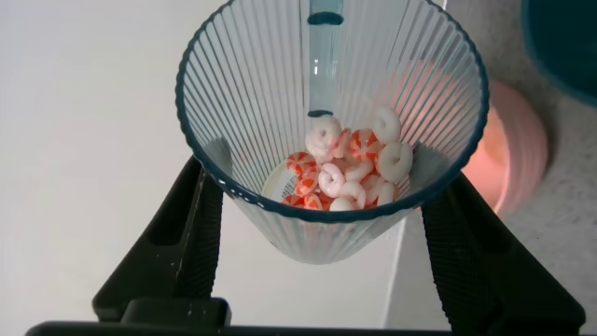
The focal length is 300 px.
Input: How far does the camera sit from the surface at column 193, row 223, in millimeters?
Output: 83 mm.
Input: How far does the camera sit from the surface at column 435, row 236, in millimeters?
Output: 101 mm.
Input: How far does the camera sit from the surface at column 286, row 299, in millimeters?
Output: 642 mm.
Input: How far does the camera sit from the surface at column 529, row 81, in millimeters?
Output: 276 mm.
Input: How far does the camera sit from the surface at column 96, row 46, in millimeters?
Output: 408 mm.
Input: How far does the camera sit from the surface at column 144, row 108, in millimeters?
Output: 446 mm.
